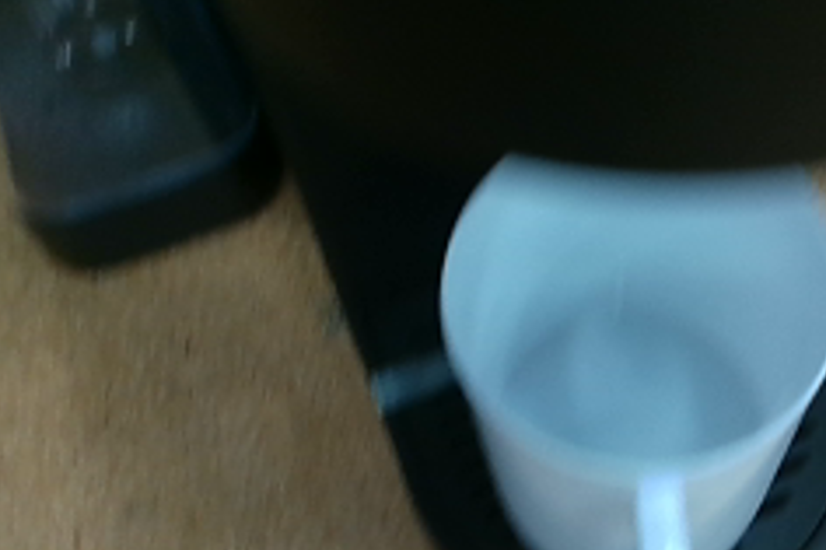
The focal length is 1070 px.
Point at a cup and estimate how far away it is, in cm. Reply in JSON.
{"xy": [645, 324], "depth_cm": 26.8}
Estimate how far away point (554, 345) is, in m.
0.267
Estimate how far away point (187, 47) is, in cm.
29.5
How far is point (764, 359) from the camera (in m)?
0.246
